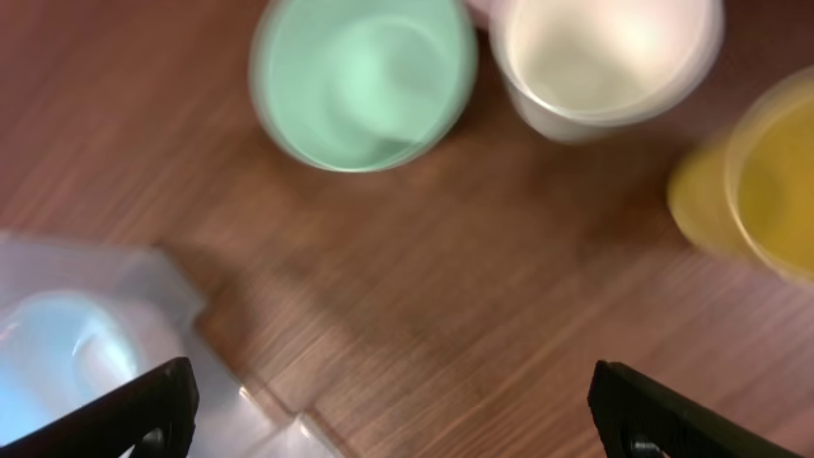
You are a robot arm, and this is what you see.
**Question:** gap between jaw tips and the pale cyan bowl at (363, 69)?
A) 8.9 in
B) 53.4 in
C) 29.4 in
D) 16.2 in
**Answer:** A)

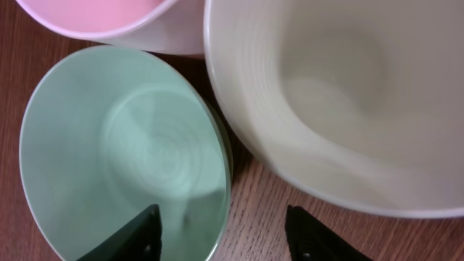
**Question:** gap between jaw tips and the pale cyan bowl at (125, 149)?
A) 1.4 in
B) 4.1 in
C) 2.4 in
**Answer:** B)

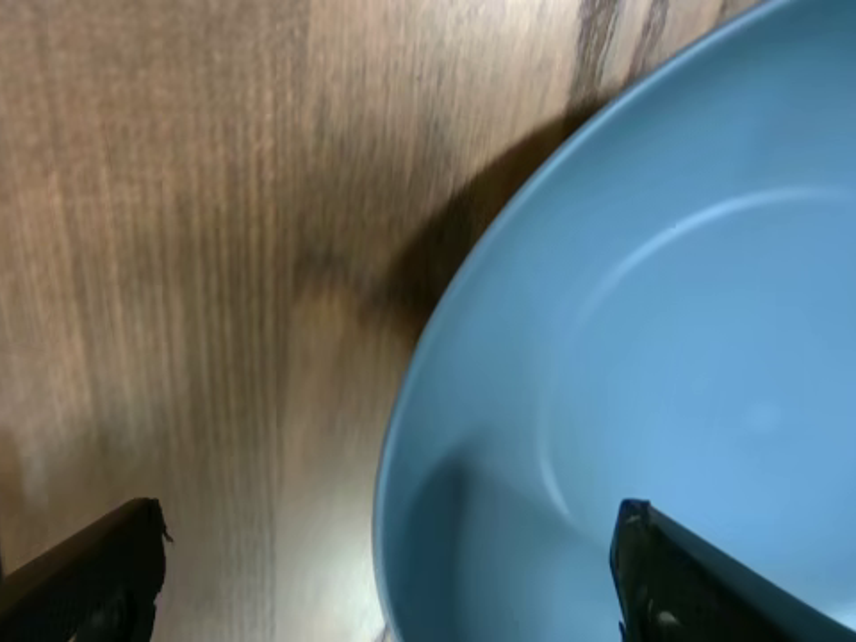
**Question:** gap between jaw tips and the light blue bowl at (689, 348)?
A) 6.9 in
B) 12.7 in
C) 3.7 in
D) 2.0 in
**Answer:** C)

